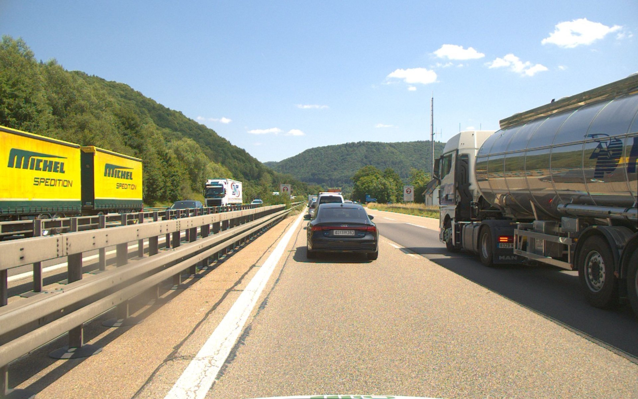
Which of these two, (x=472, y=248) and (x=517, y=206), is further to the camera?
(x=472, y=248)

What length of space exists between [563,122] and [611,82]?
110 cm

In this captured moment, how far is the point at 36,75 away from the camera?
175ft

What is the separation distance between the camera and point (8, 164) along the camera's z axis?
19.2 meters

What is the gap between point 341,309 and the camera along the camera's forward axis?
749cm

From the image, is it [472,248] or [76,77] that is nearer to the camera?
[472,248]

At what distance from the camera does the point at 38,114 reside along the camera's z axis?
145 feet

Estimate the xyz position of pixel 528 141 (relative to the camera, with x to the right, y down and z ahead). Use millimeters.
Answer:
(4276, -1099, 11248)

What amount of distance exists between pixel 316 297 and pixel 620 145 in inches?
195

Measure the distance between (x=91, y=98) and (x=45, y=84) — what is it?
9.78m

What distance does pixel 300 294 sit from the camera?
8.66m

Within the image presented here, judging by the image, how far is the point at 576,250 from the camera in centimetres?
985

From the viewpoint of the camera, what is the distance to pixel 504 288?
9582 mm

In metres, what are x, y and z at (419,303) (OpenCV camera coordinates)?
(1.42, 1.53, 8.00)

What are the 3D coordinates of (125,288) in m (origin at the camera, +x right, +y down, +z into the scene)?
(-2.14, 0.94, 5.76)

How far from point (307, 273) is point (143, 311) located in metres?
4.34

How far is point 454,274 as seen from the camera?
11.4 meters

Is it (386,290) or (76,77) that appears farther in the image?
(76,77)

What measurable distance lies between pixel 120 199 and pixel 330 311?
1012 inches

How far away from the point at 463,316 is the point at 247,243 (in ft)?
39.5

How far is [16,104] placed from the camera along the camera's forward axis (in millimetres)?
42948

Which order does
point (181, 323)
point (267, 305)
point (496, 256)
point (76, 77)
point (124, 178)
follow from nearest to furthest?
point (181, 323), point (267, 305), point (496, 256), point (124, 178), point (76, 77)

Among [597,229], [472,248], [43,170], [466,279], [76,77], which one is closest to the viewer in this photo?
[597,229]
